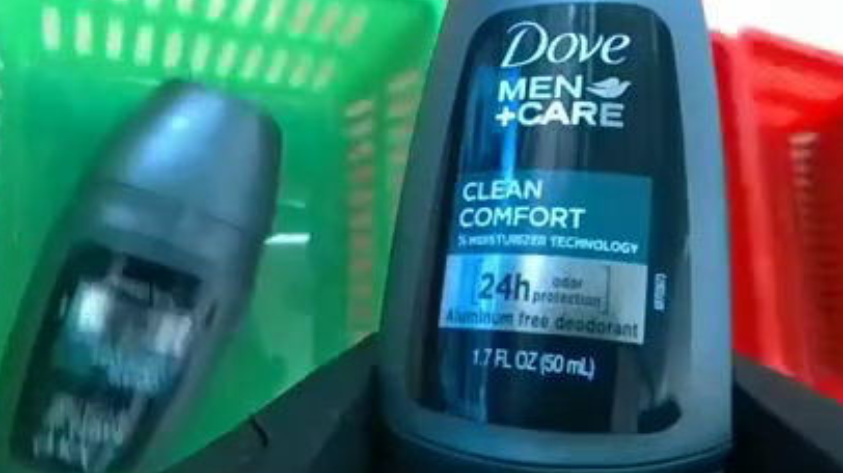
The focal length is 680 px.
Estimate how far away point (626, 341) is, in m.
0.076
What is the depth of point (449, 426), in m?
0.078
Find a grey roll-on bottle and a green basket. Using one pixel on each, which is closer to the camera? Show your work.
Grey roll-on bottle: pixel (557, 326), depth ≈ 7.7 cm
Green basket: pixel (77, 1), depth ≈ 15.8 cm
Depths: 7.7 < 15.8
Answer: grey roll-on bottle
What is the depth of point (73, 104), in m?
0.179
